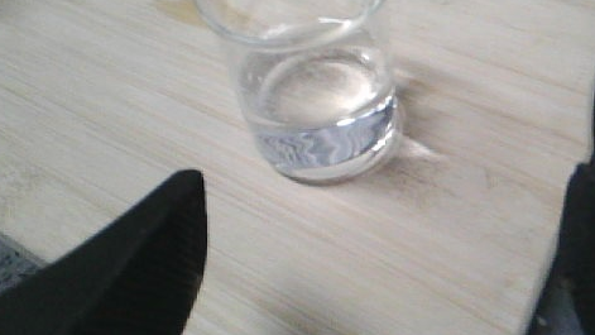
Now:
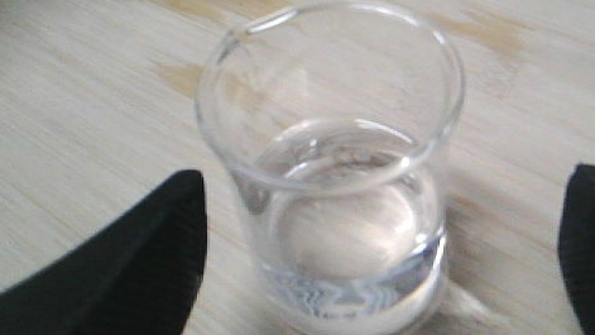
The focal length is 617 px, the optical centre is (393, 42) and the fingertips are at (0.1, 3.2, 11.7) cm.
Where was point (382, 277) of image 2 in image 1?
[347, 129]
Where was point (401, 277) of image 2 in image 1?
[363, 130]
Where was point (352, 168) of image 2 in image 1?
[322, 61]
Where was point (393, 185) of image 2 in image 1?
[355, 69]
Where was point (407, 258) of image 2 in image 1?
[364, 113]
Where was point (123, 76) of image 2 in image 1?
[126, 10]
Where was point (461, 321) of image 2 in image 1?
[412, 161]
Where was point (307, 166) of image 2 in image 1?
[286, 62]
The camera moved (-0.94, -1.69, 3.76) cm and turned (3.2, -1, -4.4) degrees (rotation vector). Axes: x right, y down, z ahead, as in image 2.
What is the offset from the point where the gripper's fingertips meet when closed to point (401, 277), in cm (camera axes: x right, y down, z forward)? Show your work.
Same point in image 1: (363, 130)
Lens distortion: small
With the camera's turn undone = (363, 130) rotated by (-3.2, 1, 4.4) degrees = (365, 163)
Parallax in y = 163 − 277 = -114 px
Pixels from centre = 163 − 42 = 121 px
Depth = (focal length × move down − pixels from centre × move ahead) / parallax = (617 × (-1.69) − 121 × 3.76) / (-114) = (-1042.73 − 454.96) / (-114) = -1497.69 / (-114) = 13.1 cm
Right of the camera = (x − centre x) × depth / focal length = (401 − 393) × 13.1 / 617 = 0.2 cm
Down from the camera = (y − centre y) × depth / focal length = (277 − 42) × 13.1 / 617 = 5.0 cm
Offset = (right, down, depth) − fingertips = (0.2, 5.0, 13.1) − (0.1, 3.2, 11.7) = (0.1, 1.8, 1.4) cm
Is that point where the fingertips would close? no
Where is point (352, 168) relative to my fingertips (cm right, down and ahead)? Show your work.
Same point in image 1: (322, 61)
Lens distortion: small
With the camera's turn undone = (322, 61) rotated by (-3.2, 1, 4.4) degrees = (330, 90)
Parallax in y = 90 − 168 = -78 px
Pixels from centre = 90 − 42 = 48 px
Depth = (focal length × move down − pixels from centre × move ahead) / parallax = (617 × (-1.69) − 48 × 3.76) / (-78) = (-1042.73 − 180.48) / (-78) = -1223.21 / (-78) = 15.7 cm
Right of the camera = (x − centre x) × depth / focal length = (352 − 393) × 15.7 / 617 = -1.0 cm
Down from the camera = (y − centre y) × depth / focal length = (168 − 42) × 15.7 / 617 = 3.2 cm
Offset = (right, down, depth) − fingertips = (-1.0, 3.2, 15.7) − (0.1, 3.2, 11.7) = (-1.1, 0.0, 4.0) cm
Is that point where the fingertips would close? no
